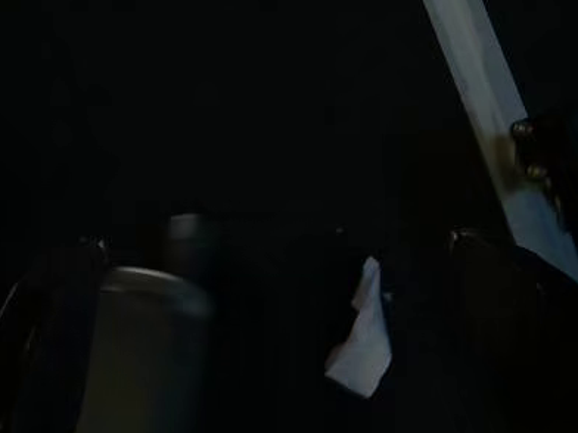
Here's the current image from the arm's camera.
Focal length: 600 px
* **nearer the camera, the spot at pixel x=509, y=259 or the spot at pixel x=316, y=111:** spot at pixel x=509, y=259
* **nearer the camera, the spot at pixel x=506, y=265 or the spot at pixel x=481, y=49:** spot at pixel x=506, y=265
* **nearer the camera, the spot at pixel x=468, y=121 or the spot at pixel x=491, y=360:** spot at pixel x=491, y=360
